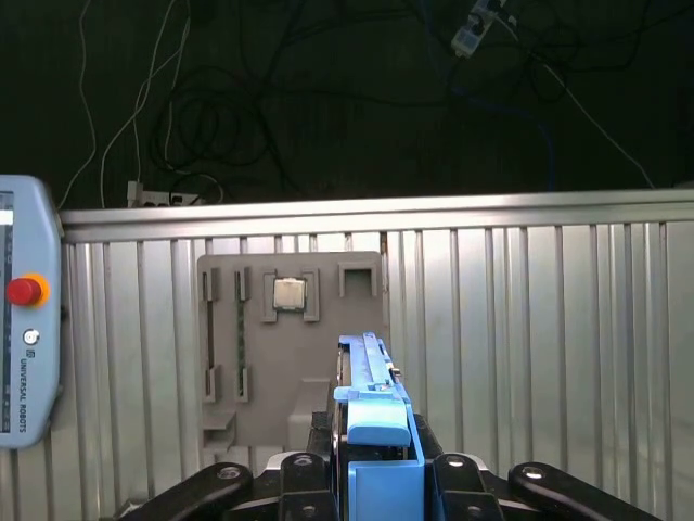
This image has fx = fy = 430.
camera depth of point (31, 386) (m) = 0.457
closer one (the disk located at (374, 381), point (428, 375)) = disk located at (374, 381)
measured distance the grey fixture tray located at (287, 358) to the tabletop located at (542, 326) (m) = 0.293
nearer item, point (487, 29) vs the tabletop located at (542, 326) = tabletop located at (542, 326)
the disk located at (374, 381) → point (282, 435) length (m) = 0.377
